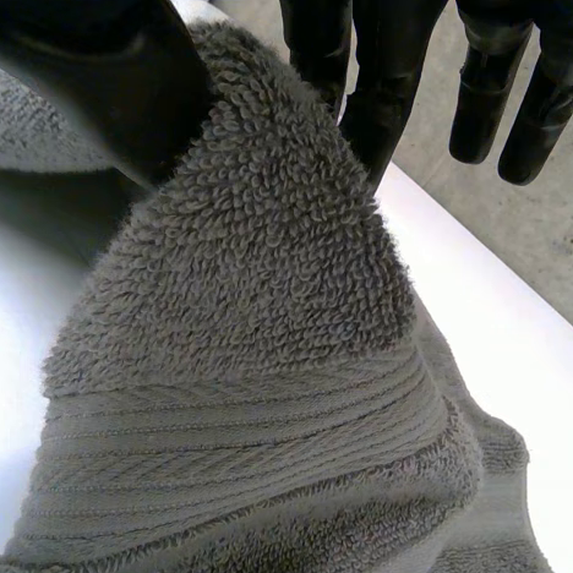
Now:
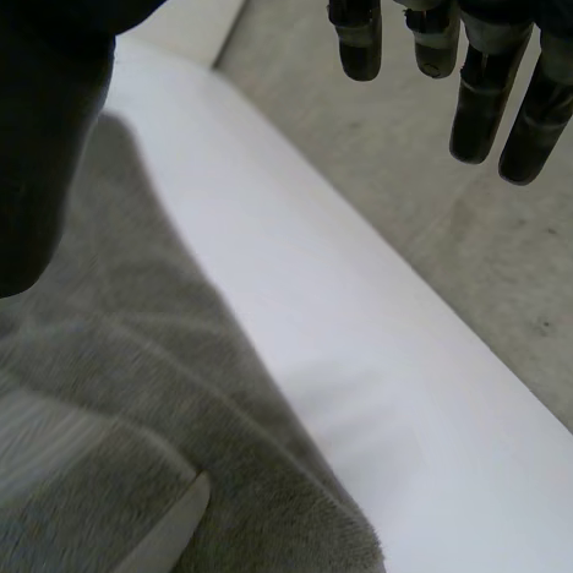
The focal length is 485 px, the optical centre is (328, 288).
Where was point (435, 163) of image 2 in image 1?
[451, 82]
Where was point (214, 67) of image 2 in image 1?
[209, 2]
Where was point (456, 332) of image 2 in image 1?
[479, 255]
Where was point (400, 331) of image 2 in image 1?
[425, 249]
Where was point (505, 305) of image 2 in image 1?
[528, 226]
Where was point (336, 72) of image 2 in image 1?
out of view
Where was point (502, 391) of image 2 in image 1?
[530, 309]
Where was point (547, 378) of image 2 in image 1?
out of view
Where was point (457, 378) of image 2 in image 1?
[485, 295]
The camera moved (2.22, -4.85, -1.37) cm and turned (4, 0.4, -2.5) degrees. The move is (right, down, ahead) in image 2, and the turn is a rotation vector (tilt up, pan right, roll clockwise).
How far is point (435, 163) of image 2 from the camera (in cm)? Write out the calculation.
Same point in image 1: (451, 82)
Lens distortion: small
Without the rotation = (451, 82) rotated by (-4, -0.4, 2.5) degrees = (452, 126)
Disparity in y = 126 - 163 = -37 px
Pixels from centre = 126 - 288 = -162 px
Depth = (focal length * move down - pixels from centre * move ahead) / disparity = (485 * (-4.85) - (-162) * (-1.37)) / (-37) = (-2352.25 - 221.94) / (-37) = -2574.19 / (-37) = 69.6 cm
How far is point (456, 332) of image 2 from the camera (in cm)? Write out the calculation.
Same point in image 1: (479, 255)
Lens distortion: small
Without the rotation = (479, 255) rotated by (-4, -0.4, 2.5) degrees = (476, 295)
Disparity in y = 295 - 332 = -37 px
Pixels from centre = 295 - 288 = 7 px
Depth = (focal length * move down - pixels from centre * move ahead) / disparity = (485 * (-4.85) - 7 * (-1.37)) / (-37) = (-2352.25 - (-9.59)) / (-37) = -2342.66 / (-37) = 63.3 cm
